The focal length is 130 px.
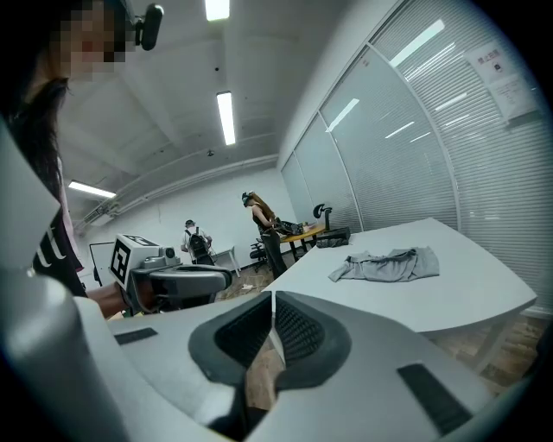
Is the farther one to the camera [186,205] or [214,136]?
[186,205]

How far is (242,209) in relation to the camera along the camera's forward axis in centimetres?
332.2

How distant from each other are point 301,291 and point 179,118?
338.1 cm

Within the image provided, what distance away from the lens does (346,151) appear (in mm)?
1343

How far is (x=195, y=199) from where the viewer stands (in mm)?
3114

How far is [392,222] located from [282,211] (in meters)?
2.630

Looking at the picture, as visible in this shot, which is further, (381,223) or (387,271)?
(381,223)

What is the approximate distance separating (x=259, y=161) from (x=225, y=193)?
122.6cm

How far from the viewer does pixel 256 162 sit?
3133mm

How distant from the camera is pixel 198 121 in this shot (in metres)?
2.091

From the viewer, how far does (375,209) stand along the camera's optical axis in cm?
125.0

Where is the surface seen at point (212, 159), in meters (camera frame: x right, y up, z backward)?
(-1.733, 1.738, -3.079)

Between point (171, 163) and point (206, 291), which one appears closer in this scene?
point (206, 291)

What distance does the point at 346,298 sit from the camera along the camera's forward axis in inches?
14.93

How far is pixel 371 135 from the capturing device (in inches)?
37.95

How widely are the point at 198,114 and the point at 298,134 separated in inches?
80.70

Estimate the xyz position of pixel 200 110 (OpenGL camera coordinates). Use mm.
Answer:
(-1495, 2231, -1874)

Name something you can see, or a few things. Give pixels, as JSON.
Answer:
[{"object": "backpack", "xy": [197, 243]}]
